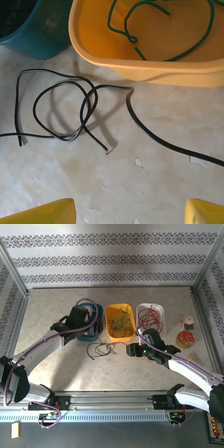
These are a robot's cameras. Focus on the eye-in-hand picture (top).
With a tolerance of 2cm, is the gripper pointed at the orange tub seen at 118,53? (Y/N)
N
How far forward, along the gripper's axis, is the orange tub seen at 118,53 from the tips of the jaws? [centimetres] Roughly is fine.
About 17cm
